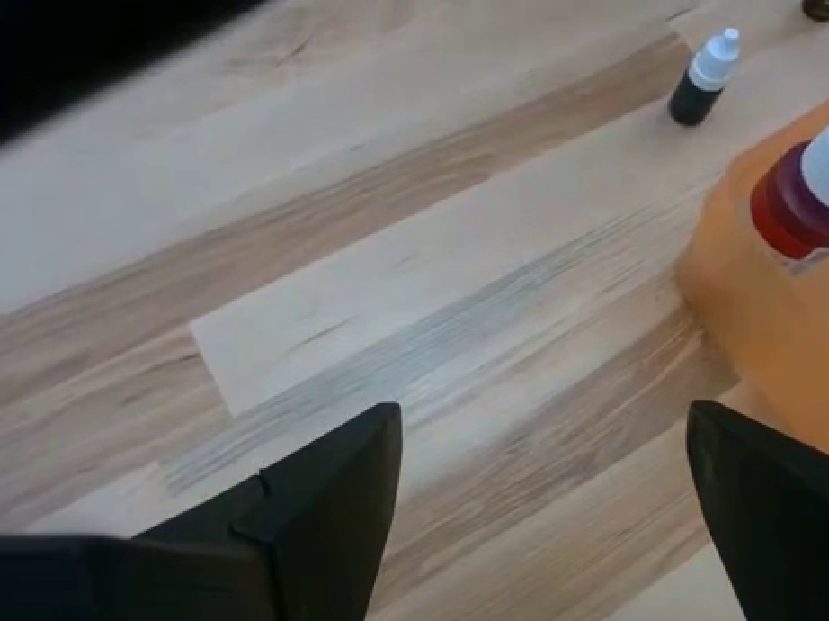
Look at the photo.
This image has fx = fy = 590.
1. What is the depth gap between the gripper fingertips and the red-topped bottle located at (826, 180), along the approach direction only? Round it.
Something like 9 centimeters.
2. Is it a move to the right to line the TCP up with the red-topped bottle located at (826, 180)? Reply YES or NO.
YES
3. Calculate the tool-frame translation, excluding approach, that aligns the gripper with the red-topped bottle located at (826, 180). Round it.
It's 9 centimeters to the right and 4 centimeters up in the gripper's frame.
